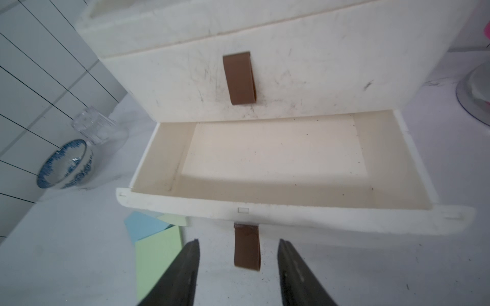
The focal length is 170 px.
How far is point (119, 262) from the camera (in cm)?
28.9
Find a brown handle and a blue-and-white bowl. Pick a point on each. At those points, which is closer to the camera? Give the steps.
Brown handle: at (247, 246), depth ≈ 14.0 cm
Blue-and-white bowl: at (64, 165), depth ≈ 42.2 cm
Comparison: 14.0 < 42.2
Closer: brown handle
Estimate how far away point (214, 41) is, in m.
0.12
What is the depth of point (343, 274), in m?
0.21
